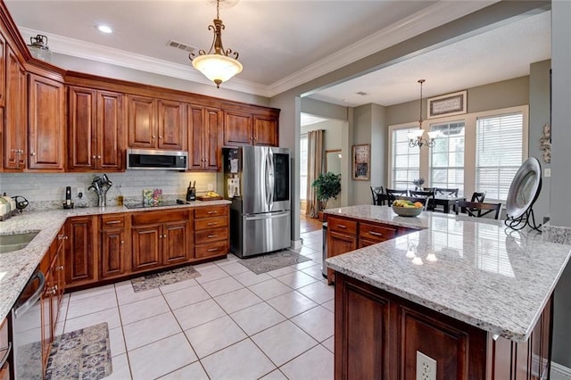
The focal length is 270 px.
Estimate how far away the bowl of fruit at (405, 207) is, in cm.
274.8
